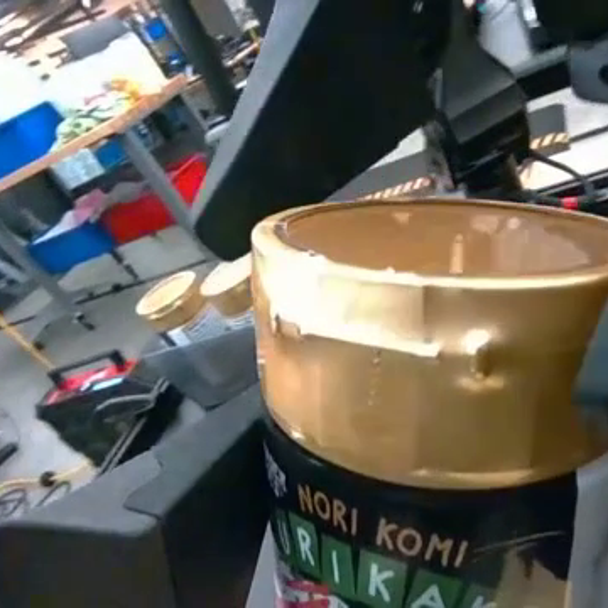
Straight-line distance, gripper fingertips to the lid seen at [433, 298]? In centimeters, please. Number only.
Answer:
5.6
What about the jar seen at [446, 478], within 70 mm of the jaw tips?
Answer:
yes
